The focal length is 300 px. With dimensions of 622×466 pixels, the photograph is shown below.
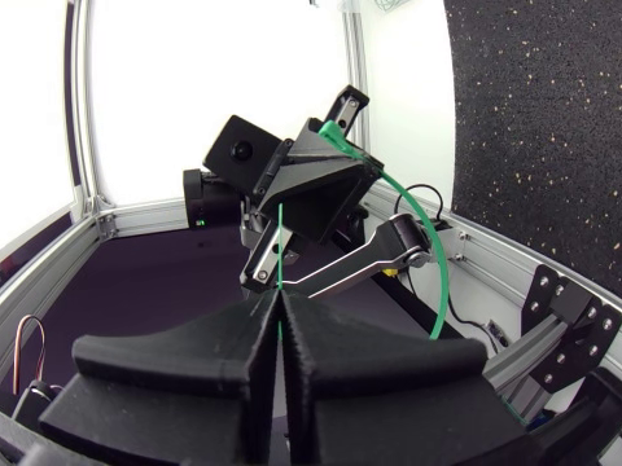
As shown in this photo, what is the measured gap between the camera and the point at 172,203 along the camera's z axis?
68.3 cm

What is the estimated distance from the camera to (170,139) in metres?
0.66

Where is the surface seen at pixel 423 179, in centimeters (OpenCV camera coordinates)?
(24.3, -11.3, 59.6)

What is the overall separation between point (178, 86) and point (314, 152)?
66.1cm

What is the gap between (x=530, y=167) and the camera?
12.79 inches

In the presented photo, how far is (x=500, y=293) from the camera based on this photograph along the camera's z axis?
388 millimetres

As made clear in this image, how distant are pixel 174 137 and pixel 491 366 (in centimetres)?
77.1

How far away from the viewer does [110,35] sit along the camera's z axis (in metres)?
0.50

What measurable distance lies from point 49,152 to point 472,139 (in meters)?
0.85

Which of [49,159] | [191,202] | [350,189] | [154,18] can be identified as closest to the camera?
[350,189]

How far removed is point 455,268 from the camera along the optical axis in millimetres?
537

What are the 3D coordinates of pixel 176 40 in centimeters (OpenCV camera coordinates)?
(-33.1, -48.9, 57.3)

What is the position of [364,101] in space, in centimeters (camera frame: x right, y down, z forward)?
(4.2, -9.8, 20.3)

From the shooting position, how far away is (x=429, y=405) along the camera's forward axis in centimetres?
3.8

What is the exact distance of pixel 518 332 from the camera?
379mm

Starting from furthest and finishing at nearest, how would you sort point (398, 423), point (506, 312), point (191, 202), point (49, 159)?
point (49, 159) → point (506, 312) → point (191, 202) → point (398, 423)

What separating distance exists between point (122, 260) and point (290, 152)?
10.116 feet

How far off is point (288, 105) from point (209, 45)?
26.7cm

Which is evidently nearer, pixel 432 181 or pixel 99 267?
pixel 432 181

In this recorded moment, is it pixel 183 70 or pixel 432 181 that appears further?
pixel 183 70

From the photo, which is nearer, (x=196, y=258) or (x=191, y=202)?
(x=191, y=202)

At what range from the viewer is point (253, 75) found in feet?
2.20

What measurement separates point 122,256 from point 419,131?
9.714ft
